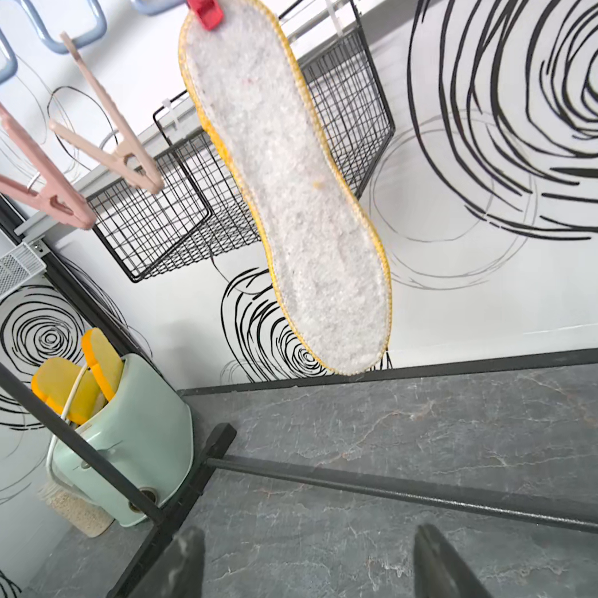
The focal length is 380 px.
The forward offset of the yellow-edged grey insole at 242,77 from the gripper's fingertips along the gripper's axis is 17.9 centimetres.
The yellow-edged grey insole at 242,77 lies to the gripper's left.
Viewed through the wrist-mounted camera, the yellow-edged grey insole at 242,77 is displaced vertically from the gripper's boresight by 10.3 centimetres up.
